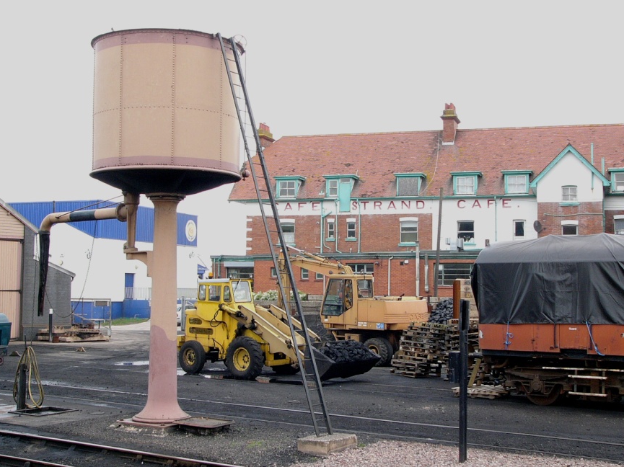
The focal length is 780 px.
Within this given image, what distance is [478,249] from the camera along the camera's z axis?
45.5 meters

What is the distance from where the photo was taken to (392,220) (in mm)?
48159

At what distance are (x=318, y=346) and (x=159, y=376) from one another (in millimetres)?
8080

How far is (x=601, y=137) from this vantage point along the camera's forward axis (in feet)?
157

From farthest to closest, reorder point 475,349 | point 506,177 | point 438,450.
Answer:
point 506,177
point 475,349
point 438,450

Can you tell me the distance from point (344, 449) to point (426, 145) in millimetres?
41022

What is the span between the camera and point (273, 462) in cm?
1081

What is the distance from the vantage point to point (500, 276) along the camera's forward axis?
17.2 metres

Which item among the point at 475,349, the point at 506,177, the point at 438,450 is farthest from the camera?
the point at 506,177

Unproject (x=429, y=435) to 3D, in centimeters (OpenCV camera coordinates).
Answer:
(197, 339, 1300)

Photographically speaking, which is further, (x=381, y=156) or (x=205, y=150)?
(x=381, y=156)

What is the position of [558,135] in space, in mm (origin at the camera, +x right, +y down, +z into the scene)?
(15712, -6225, 49267)

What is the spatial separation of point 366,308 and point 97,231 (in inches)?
1392

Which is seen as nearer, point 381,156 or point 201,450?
point 201,450

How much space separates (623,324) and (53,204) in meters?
47.1

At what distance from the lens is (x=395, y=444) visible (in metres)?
11.9

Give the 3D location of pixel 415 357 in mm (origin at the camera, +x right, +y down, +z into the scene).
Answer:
(3017, 3593, 22517)

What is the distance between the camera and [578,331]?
15982 mm

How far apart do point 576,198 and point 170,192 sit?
1430 inches

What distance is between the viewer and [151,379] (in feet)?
44.0

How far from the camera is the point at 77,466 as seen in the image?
10.7 m

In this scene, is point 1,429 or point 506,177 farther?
point 506,177

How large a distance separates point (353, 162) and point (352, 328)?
2607 cm
